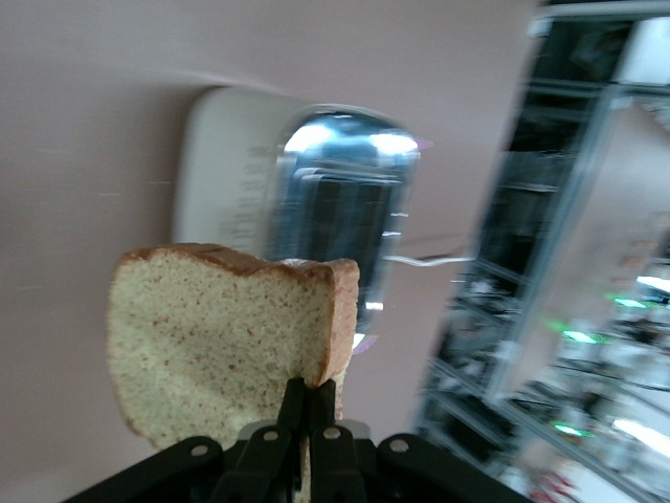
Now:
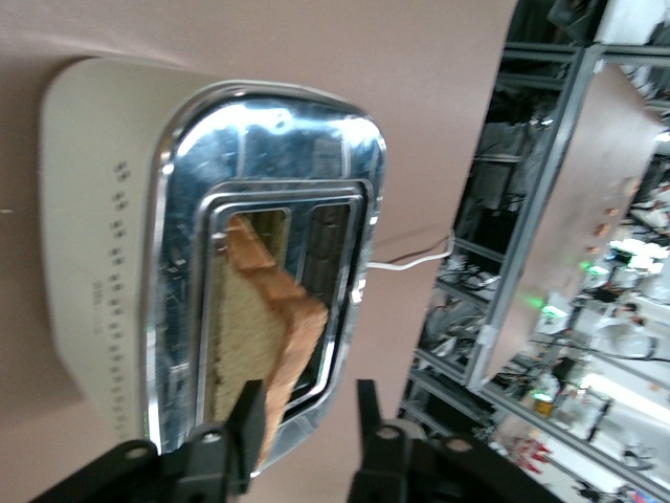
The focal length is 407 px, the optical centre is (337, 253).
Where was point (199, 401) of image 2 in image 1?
hidden
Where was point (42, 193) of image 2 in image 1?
[178, 173]
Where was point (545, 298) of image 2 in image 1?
[566, 322]
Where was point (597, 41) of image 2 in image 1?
[619, 80]
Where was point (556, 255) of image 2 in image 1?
[579, 280]
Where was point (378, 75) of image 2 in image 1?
[413, 104]
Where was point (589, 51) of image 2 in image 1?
[612, 89]
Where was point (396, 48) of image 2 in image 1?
[428, 83]
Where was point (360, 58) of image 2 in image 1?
[400, 90]
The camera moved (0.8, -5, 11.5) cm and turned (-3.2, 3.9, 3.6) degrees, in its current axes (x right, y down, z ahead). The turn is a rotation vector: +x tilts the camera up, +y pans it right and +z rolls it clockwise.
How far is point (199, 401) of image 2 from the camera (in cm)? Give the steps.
Same point in image 1: hidden, so can't triangulate
Depth by eye ≈ 20.1 cm
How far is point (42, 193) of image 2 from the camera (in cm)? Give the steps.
Same point in image 1: (178, 173)
Lens distortion: small
With the camera's turn undone = (178, 173) rotated by (3.2, -3.9, -3.6) degrees = (137, 158)
Shift in x = 137 − 42 = 95 px
Pixels from centre = 137 − 337 = -200 px
Depth = (focal length × move right − pixels from centre × move ahead) ÷ shift = (407 × 0.8 − (-200) × 11.5) ÷ 95 = (325.6 − (-2300)) ÷ 95 = 2625.6 ÷ 95 = 27.6 cm
